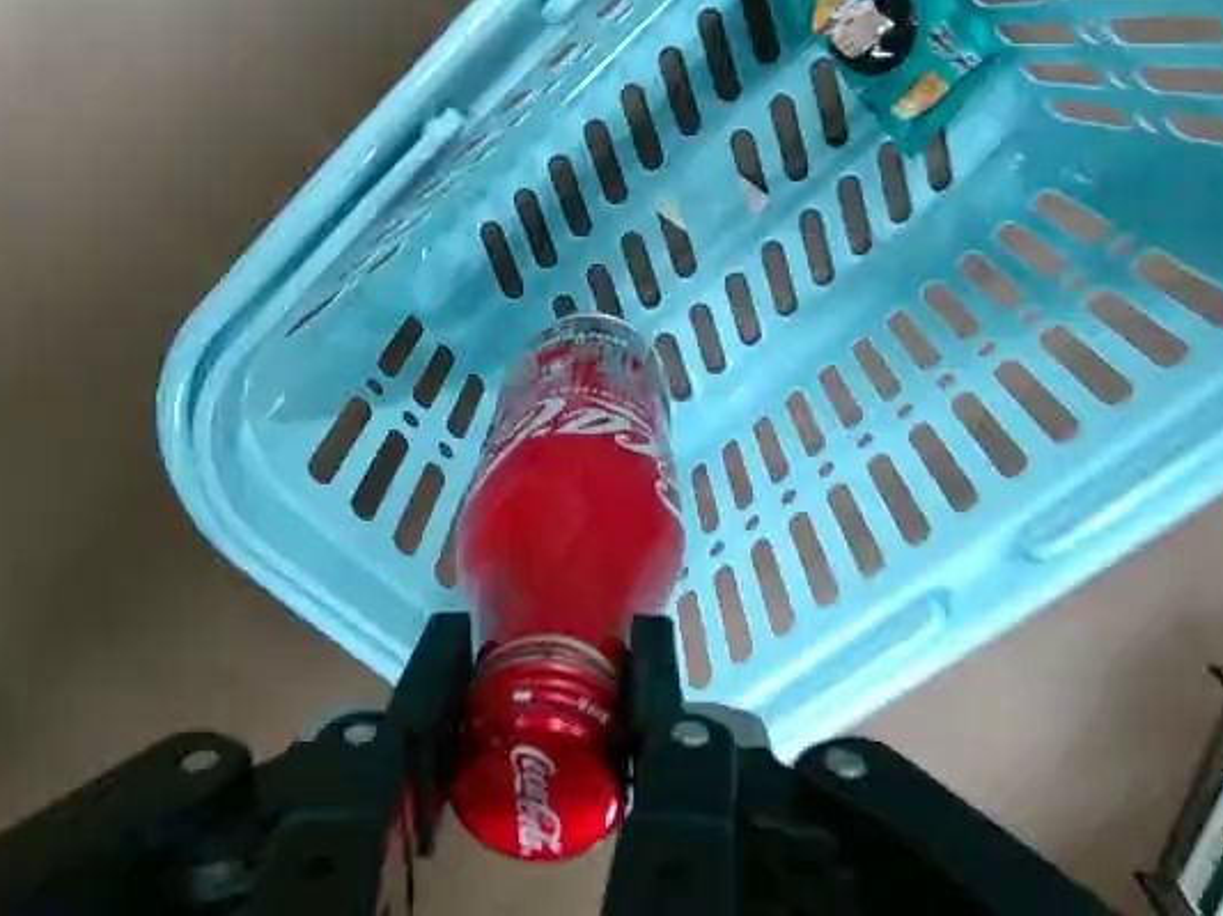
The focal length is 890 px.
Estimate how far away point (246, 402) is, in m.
0.26
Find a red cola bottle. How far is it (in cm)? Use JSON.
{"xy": [567, 536], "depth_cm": 17.5}
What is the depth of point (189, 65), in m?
0.38
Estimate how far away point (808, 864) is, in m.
0.10
